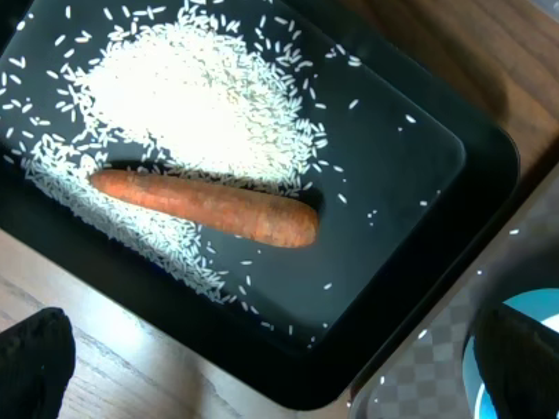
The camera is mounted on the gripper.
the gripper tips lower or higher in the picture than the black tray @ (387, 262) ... Lower.
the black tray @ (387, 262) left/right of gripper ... Right.
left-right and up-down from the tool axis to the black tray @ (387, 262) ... 7.1 cm right; 9.5 cm down.
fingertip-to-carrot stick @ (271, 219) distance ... 14.6 cm.
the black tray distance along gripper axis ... 14.7 cm.
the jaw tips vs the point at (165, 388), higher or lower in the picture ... Higher.
